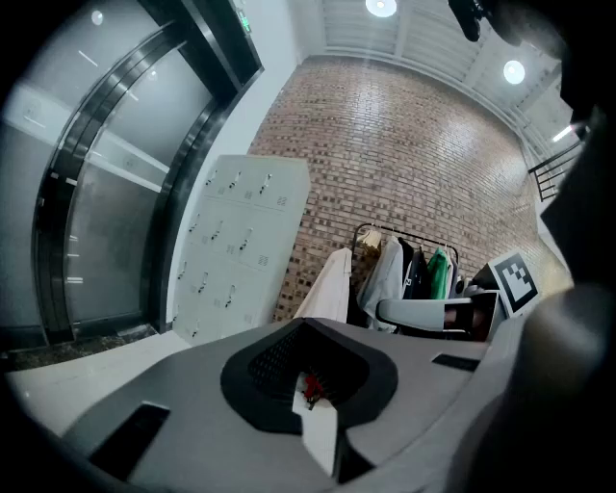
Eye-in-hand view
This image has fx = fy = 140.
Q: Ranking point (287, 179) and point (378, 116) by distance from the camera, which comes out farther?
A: point (378, 116)
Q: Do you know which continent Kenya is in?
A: Kenya is in Africa.
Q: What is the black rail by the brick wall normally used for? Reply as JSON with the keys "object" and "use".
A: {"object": "clothes rack", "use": "hanging up clothes"}
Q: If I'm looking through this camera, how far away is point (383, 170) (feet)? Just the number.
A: 4.5
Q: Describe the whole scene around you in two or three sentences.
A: I'm in a bright indoor space with a brick-patterned wall, round ceiling lights and dark-framed glass panels on the left. Pale lockers stand near the glass, and a black rack holds white, dark and green clothes beside a black-and-white square marker. In front of me is a grey surface with a black mesh-lined recess that has a pale pointed piece and something small and red in it.
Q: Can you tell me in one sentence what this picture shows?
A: It is a fisheye view of an indoor room with a brick wall, a bank of pale lockers, a rack of hanging clothes and a grey surface in the foreground.
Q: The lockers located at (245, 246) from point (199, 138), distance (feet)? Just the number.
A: 3.9
